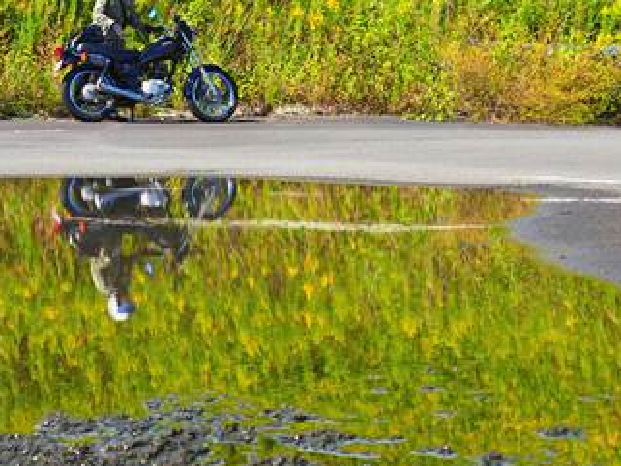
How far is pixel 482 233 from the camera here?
7535 mm

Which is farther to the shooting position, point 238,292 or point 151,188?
point 151,188

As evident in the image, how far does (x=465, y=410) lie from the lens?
13.1 ft

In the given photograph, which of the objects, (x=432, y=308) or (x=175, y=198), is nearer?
(x=432, y=308)

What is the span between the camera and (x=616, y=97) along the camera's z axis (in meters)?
16.8

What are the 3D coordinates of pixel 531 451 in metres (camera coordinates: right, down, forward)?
(0.53, 0.52, 3.60)

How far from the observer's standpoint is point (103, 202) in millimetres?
8882

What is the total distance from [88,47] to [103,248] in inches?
406

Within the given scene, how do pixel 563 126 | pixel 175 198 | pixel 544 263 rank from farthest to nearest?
pixel 563 126
pixel 175 198
pixel 544 263

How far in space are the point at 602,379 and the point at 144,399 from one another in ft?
4.32

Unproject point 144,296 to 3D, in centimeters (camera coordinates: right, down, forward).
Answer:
(-63, 24, 572)

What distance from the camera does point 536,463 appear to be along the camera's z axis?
3.50m

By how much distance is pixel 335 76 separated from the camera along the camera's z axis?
18.2 metres

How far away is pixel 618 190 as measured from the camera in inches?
372

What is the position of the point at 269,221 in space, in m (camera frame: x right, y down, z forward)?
(-0.21, -0.06, 7.95)

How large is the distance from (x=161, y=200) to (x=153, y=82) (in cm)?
818

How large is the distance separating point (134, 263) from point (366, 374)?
230cm

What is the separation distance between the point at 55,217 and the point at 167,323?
3099 mm

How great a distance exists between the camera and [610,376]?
14.4 ft

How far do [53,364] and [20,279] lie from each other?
64.3 inches

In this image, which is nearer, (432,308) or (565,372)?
(565,372)

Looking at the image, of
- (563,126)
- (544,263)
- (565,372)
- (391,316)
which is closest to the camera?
(565,372)

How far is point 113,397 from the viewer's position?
165 inches
